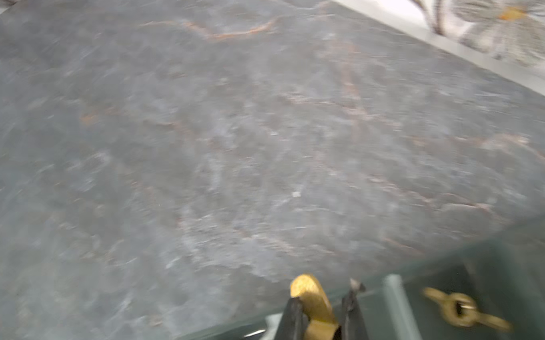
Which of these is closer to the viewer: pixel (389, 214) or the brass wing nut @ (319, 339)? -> brass wing nut @ (319, 339)
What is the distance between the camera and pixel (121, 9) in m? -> 0.398
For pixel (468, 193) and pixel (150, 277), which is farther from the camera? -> pixel (150, 277)
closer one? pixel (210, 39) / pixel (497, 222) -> pixel (497, 222)
